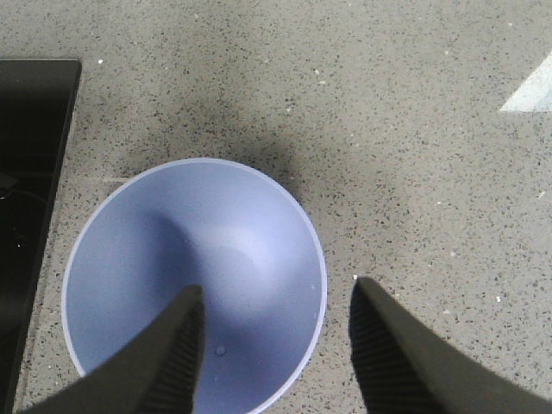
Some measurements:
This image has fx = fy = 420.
approach-axis distance from fingertips to the light blue bowl at (210, 223) ... 17.4 cm.
the light blue bowl at (210, 223) left-right offset from the jaws ... Left 4.7 cm.
